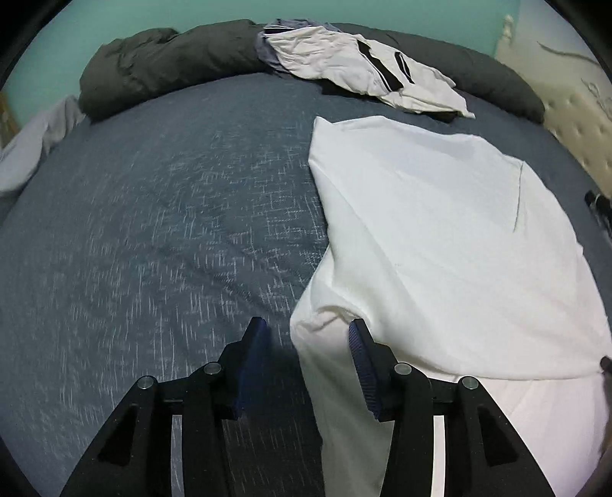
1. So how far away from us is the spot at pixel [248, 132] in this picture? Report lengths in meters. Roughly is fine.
0.27
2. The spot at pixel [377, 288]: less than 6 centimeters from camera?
no
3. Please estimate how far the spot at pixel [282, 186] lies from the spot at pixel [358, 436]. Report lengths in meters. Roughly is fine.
0.20
